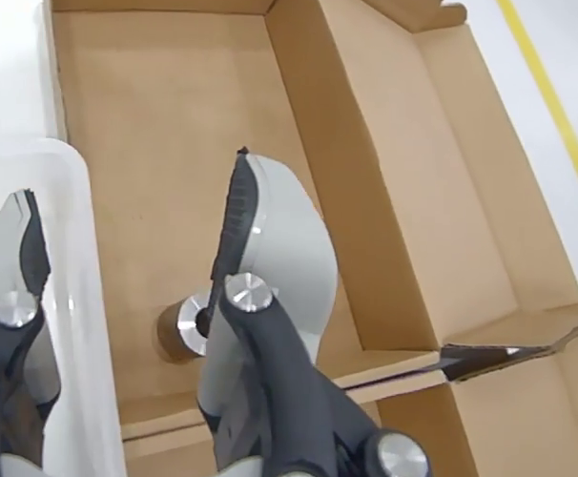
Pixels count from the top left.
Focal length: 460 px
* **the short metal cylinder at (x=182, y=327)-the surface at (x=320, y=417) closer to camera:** the surface at (x=320, y=417)
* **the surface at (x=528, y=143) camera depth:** 157.7 centimetres
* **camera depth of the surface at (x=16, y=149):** 19.6 centimetres
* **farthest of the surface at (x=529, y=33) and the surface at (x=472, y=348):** the surface at (x=529, y=33)
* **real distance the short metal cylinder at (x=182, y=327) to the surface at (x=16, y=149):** 13.4 centimetres
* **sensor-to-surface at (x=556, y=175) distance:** 159.6 centimetres
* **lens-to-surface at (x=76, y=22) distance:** 32.1 centimetres
